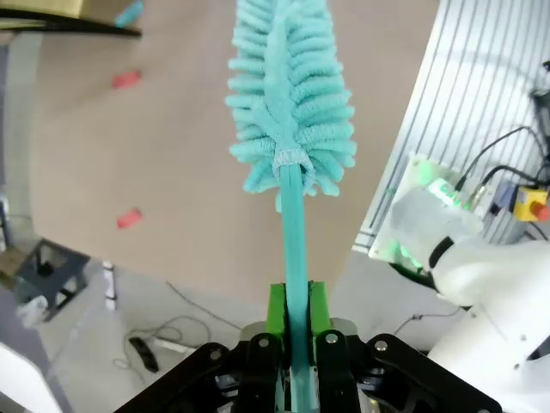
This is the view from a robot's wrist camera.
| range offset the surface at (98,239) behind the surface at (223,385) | 40.5 cm |
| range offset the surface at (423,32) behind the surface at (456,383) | 28.3 cm |
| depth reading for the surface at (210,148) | 43.2 cm |
